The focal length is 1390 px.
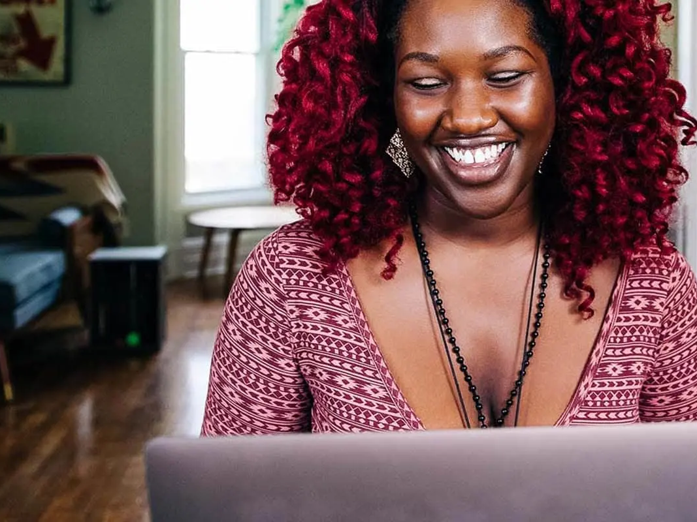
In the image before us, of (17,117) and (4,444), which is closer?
(4,444)

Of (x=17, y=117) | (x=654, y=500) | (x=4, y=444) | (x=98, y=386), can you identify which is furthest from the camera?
(x=17, y=117)

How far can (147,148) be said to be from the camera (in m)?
7.43

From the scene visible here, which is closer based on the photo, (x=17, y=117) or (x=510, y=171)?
(x=510, y=171)

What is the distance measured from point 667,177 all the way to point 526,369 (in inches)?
8.6

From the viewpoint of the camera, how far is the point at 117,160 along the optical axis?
7.44 m

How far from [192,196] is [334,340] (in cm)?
677

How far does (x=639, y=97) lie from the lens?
47.0 inches

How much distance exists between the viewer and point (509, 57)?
43.6 inches

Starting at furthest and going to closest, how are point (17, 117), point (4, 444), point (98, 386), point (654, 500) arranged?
1. point (17, 117)
2. point (98, 386)
3. point (4, 444)
4. point (654, 500)

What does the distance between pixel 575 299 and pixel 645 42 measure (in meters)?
0.24

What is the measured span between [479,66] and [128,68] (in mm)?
6411

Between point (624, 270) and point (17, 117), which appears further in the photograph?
point (17, 117)

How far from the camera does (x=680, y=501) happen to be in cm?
79

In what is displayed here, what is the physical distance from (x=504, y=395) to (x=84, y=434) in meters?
3.22

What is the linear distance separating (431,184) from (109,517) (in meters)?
2.36

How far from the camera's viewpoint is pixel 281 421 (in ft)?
4.22

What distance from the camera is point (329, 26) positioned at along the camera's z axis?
1.20 m

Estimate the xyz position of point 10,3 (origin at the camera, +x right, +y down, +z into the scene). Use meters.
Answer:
(-1.66, -1.28, 7.14)

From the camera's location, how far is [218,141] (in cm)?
813

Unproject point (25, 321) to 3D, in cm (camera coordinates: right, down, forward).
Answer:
(-110, 21, 492)

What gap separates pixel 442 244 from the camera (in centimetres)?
126

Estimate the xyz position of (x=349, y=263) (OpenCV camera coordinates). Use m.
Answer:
(0.00, 0.00, 1.27)
